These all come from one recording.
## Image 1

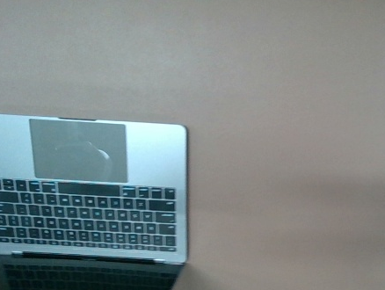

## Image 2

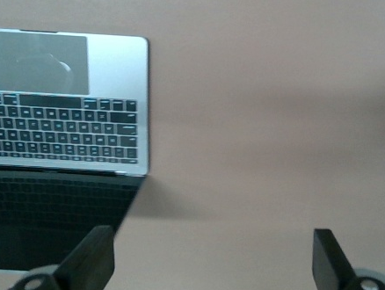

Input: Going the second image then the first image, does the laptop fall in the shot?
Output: Yes
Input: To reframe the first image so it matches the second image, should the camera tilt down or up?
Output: Down
